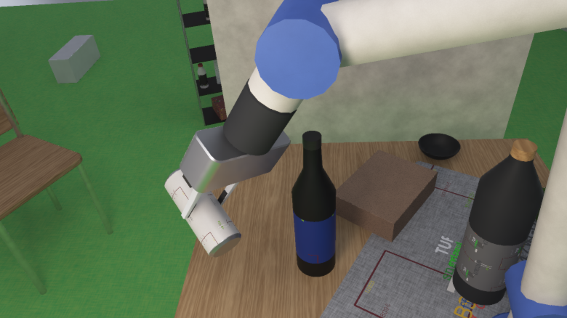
Depth of the box located at [384, 194] from the viewer?
Answer:
91.3 centimetres
distance the surface at [277, 173] and the bottle located at [314, 211]
Answer:
37.2 centimetres
Judging from the image, how far is the can located at [204, 217] from the box located at [384, 194]?
Answer:
45.1 centimetres
what depth is the surface at [520, 32] at
Answer:
37.1 centimetres
What's the range from the camera to the bottle located at [314, 211]?
Answer:
71.9 centimetres
Looking at this photo, what's the depth of the surface at [453, 116]?
Answer:
126.6 centimetres
Check whether the distance from the camera to the can located at [204, 217] exceeds 30 centimetres. Yes or no?
Answer:
yes
